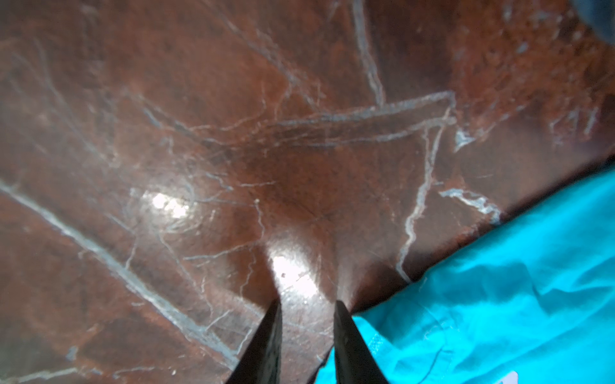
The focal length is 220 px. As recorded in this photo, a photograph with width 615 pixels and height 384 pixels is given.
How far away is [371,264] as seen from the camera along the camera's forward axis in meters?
0.094

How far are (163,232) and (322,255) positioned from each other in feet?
0.191

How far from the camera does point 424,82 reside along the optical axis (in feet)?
0.219

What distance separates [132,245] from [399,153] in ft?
0.315

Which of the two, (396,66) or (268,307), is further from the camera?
(268,307)

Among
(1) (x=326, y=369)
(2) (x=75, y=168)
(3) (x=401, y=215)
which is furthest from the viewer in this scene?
(1) (x=326, y=369)

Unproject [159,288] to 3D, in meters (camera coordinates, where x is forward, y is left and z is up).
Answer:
(0.081, 0.056, -0.034)

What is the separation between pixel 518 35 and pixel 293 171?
79mm

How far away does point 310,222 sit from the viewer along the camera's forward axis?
0.080 metres

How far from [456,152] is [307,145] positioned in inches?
2.19

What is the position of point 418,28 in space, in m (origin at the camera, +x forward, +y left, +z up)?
(0.061, -0.032, 0.043)

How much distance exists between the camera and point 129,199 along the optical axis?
0.219ft

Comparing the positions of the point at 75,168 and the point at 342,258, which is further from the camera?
the point at 342,258

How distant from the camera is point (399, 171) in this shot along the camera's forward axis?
0.255 feet

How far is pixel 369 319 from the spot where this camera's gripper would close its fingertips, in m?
0.032

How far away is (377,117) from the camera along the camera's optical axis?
0.069 meters

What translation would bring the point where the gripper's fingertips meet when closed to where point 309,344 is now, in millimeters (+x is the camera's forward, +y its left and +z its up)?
(15, -3, -22)

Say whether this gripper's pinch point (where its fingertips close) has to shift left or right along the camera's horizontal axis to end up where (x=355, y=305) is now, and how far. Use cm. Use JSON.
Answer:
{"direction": "right", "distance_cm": 2.4}

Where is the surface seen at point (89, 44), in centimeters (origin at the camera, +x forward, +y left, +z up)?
(5.1, 5.1, 3.3)

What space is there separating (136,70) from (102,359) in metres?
0.110

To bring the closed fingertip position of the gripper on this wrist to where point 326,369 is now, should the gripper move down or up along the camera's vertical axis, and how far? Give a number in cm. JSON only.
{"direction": "down", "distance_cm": 4.0}

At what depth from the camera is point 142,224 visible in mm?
70

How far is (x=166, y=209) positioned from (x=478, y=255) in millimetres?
128

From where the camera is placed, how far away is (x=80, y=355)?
0.088 metres

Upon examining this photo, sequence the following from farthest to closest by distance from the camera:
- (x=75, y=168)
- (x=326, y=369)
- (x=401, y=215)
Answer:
(x=326, y=369) > (x=401, y=215) > (x=75, y=168)

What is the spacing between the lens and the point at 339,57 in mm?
61
